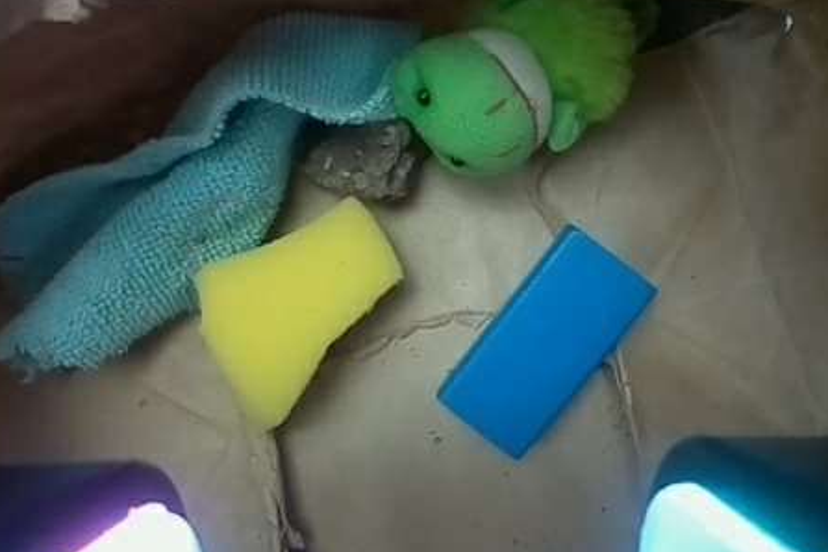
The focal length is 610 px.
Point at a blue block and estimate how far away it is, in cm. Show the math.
Position in the image: (549, 341)
Opposite edges: (477, 430), (616, 257)
Size in the image = sqrt((616 - 477)^2 + (430 - 257)^2) = 222 px
Actual size: about 6.2 cm
Distance from the camera = focal length * actual size / size in the image = 610 * 6.2 / 222 = 17.0 cm
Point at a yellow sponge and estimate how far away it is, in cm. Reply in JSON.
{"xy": [291, 301], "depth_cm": 16.0}
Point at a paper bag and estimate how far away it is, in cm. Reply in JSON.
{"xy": [795, 241], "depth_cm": 18.2}
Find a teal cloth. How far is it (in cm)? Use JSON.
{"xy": [167, 228], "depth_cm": 16.1}
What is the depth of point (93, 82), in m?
0.155
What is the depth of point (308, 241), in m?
0.162
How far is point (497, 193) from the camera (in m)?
0.192
